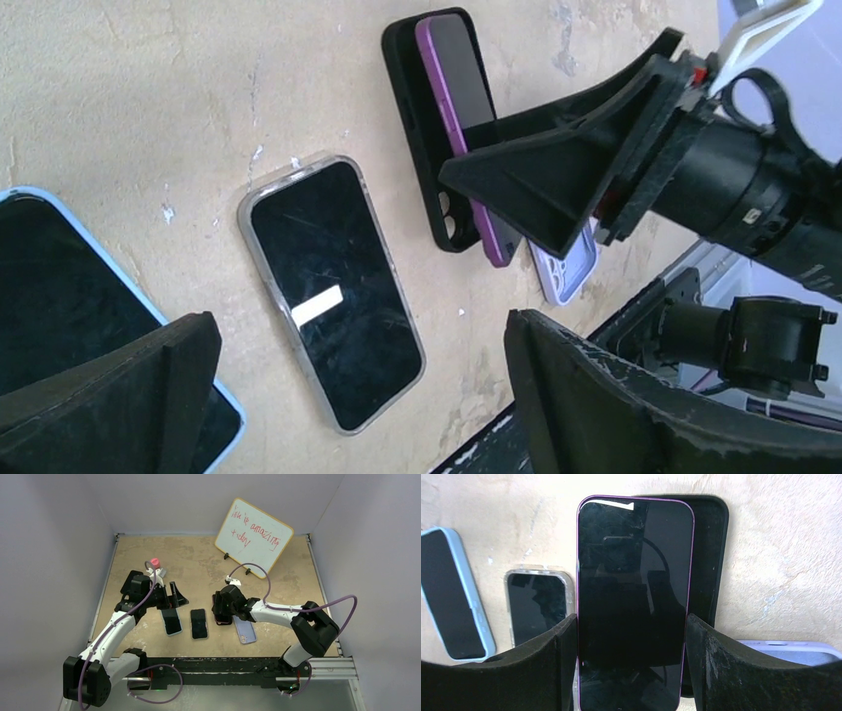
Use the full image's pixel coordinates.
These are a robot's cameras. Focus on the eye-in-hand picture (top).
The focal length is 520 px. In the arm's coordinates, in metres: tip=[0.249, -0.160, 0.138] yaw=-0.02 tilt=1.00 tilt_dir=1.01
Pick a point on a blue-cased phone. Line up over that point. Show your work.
Blue-cased phone: at (26, 314)
Where the gripper would land: (201, 278)
Gap right in the picture ≈ -0.071 m
Gap up in the picture ≈ -0.008 m
Picture right, in the arm's axes = (cos(yaw), sin(yaw)) = (cos(-0.02), sin(-0.02)) = (1.000, -0.020)
Picture up, in the arm's axes = (-sin(yaw), cos(yaw)) = (0.020, 1.000)
Move = gap right × picture right + gap up × picture up = -0.071 × (1.000, -0.020) + (-0.008) × (0.020, 1.000) = (-0.071, -0.007) m
Goal = tip + move = (0.249, -0.160) + (-0.071, -0.007) = (0.178, -0.167) m
Length of the move = √((-0.071)² + (-0.007)²) = 0.071 m
Lined up already (within 0.02 m)? 0.071 ≥ 0.02, so no
